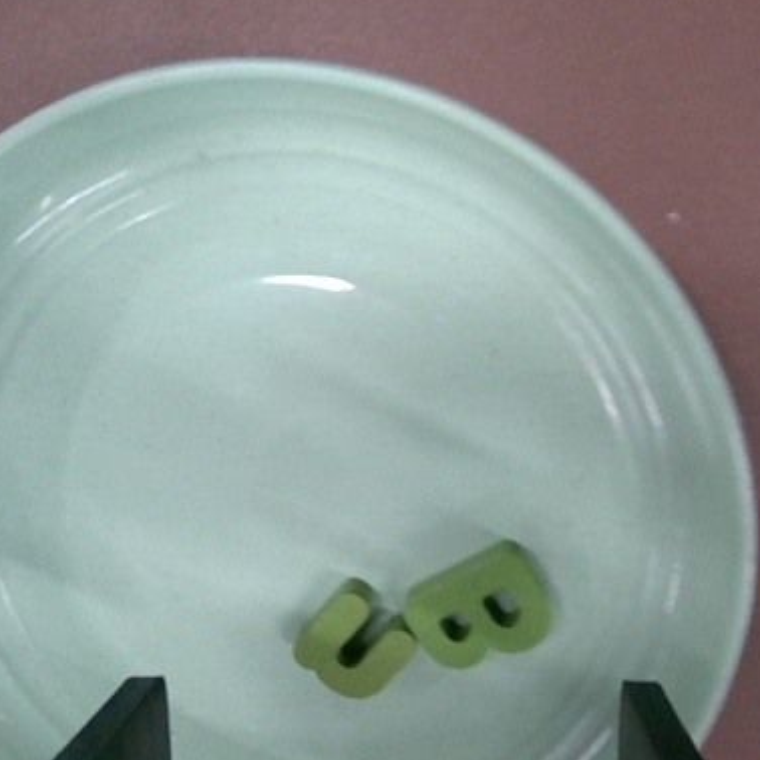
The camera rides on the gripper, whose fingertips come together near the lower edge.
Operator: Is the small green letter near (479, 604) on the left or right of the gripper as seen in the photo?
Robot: Should be right.
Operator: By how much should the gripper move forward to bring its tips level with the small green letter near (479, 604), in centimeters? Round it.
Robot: Roughly 2 cm ahead of the tips.
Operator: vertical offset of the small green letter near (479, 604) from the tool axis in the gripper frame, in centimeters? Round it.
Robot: Go 2 cm up.
